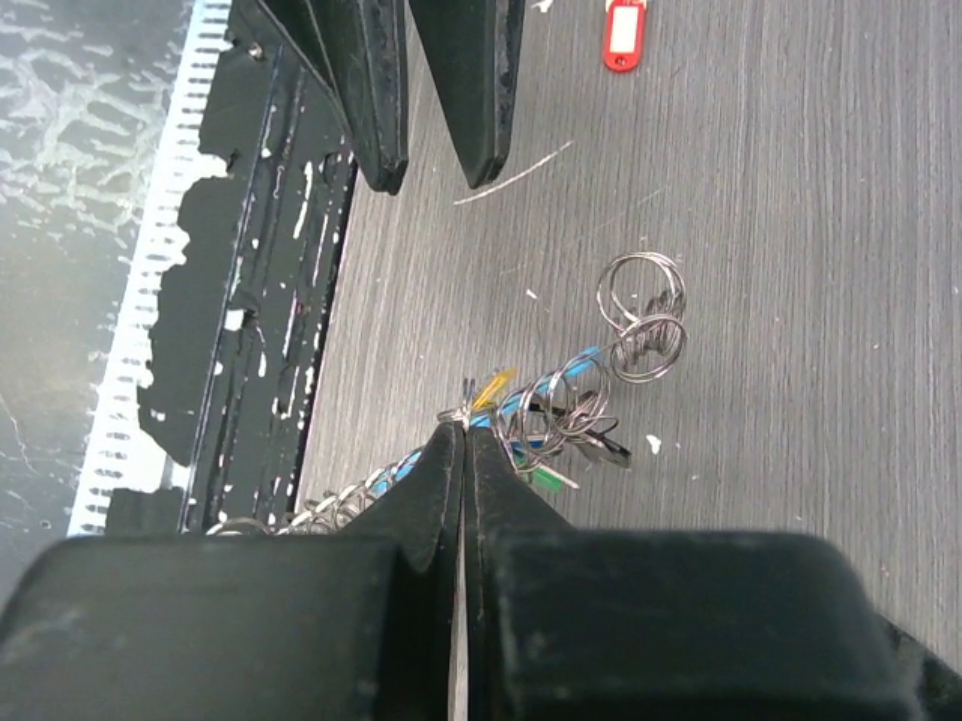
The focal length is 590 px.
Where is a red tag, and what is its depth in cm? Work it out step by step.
Pixel: (617, 44)
Opposite edges: (606, 34), (642, 37)
Apparent span = sqrt((642 - 606)**2 + (37 - 34)**2) = 36 px
Real span ~ 2.2 cm
Distance = focal length * real span / apparent span = 590 * 2.2 / 36 = 36.1 cm
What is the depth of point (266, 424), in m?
0.34
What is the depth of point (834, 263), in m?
0.33
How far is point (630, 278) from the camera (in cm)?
33.5
